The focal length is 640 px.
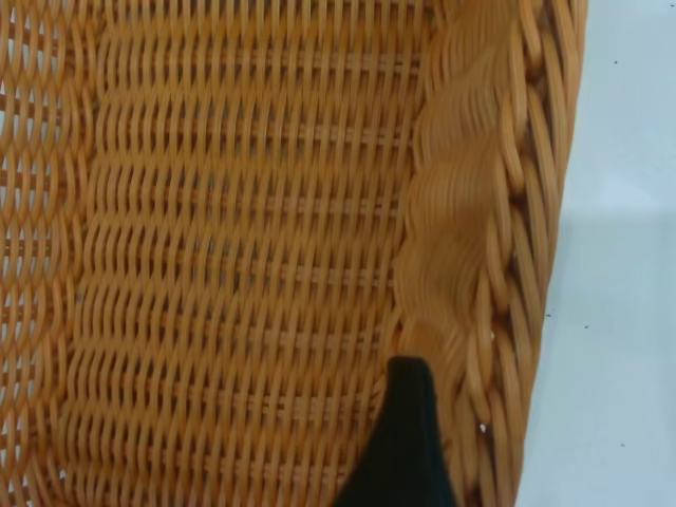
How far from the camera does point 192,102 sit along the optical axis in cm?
22.9

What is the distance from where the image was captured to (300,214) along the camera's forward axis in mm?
224

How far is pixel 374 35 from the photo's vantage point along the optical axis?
0.216m

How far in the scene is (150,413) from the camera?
0.232 meters

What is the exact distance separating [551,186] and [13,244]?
0.180m

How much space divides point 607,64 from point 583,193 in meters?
0.041

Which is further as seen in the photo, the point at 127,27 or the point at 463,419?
the point at 127,27

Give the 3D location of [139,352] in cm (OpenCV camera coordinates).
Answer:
(-7.4, 3.3, 23.4)

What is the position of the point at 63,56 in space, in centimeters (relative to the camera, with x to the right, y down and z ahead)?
(-9.7, -7.1, 22.7)

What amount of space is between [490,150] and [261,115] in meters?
0.102

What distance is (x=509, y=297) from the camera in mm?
137

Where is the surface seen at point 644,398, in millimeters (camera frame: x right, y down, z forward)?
(94, 43, 205)

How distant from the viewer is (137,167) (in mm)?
234

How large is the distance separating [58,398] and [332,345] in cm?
10.8

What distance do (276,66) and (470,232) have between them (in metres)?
0.104

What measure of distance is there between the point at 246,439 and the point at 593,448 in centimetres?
11.4

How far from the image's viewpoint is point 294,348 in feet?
0.730

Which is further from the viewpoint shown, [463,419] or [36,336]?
[36,336]

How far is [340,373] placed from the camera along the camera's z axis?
0.725 ft

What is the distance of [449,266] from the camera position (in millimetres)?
163

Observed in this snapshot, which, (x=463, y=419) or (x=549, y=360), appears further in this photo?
(x=549, y=360)
